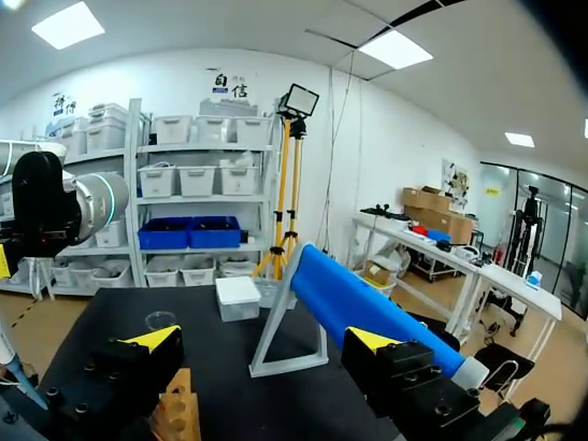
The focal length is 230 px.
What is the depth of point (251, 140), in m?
1.666
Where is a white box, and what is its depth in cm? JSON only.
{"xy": [237, 294], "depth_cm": 57.9}
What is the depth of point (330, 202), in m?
2.593
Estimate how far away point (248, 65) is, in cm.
184.3
